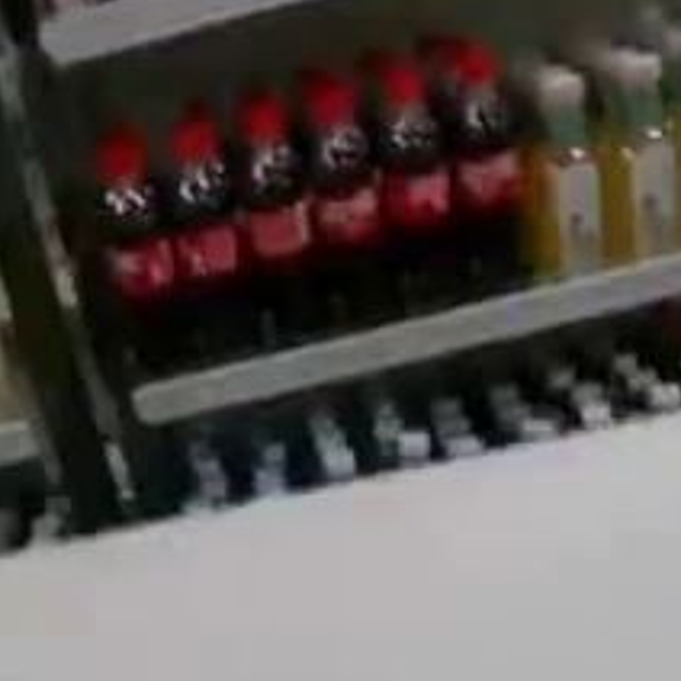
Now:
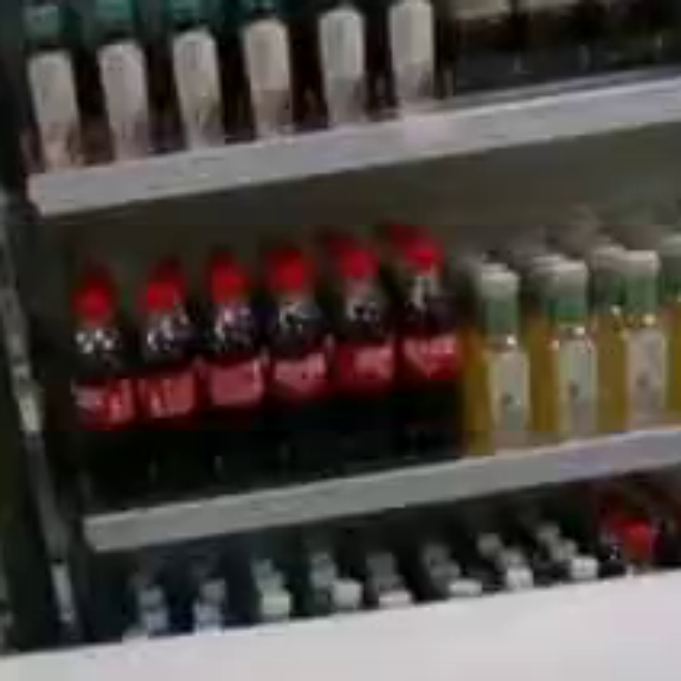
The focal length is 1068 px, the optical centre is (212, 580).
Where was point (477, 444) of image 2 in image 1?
[545, 273]
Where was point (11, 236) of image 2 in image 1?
[26, 93]
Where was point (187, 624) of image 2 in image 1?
[248, 491]
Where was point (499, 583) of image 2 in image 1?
[574, 421]
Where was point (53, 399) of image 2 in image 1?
[88, 268]
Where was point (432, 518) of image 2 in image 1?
[498, 357]
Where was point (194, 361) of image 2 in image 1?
[233, 212]
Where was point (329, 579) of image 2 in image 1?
[394, 432]
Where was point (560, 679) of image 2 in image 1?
[667, 521]
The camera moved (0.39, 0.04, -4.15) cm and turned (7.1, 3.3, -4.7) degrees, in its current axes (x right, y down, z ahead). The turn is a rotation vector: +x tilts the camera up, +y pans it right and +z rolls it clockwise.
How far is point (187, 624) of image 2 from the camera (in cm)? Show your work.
Same point in image 1: (248, 491)
Lens distortion: small
Corrected for the turn = (248, 491) rotated by (-7.1, -3.3, 4.7) degrees = (188, 624)
Shift in x = 188 - 187 = 1 px, too small to triangulate
Depth by eye: about 130.1 cm
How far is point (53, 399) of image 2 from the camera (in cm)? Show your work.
Same point in image 1: (88, 268)
Lens distortion: small
Corrected for the turn = (88, 268) rotated by (-7.1, -3.3, 4.7) degrees = (50, 394)
Shift in y = 394 - 399 = -5 px, too small to triangulate
Depth by eye: about 115.0 cm
